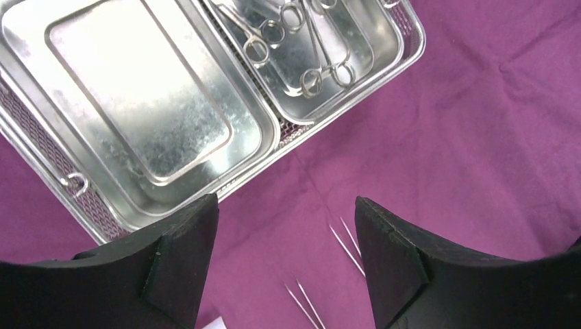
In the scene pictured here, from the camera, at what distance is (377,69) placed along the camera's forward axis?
30.8 cm

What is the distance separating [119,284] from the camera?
0.207 feet

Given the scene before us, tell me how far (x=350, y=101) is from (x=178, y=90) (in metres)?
0.168

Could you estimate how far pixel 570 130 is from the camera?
44.4cm

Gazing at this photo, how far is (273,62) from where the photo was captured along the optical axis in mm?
320

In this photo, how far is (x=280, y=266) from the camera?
321 millimetres

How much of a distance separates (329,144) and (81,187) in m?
0.238

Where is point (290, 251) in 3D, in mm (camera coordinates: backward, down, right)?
(-325, 94, 1)

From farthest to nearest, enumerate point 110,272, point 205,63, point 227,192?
point 205,63 → point 227,192 → point 110,272

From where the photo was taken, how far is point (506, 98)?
41.2 centimetres

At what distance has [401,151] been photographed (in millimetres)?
365

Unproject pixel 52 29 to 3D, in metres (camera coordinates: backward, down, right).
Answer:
(-0.263, -0.123, -0.213)

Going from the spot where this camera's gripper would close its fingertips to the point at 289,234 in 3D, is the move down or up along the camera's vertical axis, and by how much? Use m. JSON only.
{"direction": "down", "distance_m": 0.057}

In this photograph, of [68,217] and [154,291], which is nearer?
[154,291]

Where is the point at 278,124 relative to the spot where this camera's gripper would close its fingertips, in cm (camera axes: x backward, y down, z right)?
(-12.3, -5.6, -0.8)

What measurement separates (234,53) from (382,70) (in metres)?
0.147

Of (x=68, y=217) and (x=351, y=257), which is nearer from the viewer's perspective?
(x=68, y=217)

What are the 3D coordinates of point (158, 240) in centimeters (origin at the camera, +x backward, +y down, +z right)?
(-8.6, 2.2, -3.8)

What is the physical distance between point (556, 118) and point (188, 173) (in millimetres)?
524

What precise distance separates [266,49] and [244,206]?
169 mm

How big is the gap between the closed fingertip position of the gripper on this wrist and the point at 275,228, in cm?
17.8

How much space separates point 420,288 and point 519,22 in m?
0.515

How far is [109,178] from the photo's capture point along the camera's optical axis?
0.273m

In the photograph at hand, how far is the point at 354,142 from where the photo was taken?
34.8 cm

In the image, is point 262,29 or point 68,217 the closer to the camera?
point 68,217

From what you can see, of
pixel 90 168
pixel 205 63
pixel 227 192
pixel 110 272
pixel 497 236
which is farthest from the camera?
pixel 497 236

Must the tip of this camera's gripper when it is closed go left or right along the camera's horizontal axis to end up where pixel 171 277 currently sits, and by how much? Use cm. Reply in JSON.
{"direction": "left", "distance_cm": 3.4}
